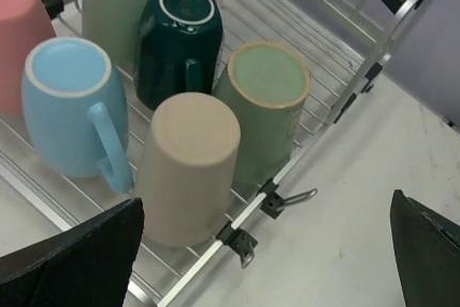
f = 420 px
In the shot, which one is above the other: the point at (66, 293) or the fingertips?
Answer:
The fingertips.
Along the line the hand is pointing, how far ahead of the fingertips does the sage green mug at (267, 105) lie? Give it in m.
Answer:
0.179 meters.
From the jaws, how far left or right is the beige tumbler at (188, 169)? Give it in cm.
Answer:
5.8 centimeters left.
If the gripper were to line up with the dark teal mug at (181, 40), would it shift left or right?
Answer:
Left.
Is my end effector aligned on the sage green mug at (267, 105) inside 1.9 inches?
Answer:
No.
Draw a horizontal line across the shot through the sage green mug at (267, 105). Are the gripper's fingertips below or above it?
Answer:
Below.
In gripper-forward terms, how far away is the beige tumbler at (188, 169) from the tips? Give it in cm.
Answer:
10.0 centimeters.
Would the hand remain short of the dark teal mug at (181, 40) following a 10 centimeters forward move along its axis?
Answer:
Yes.
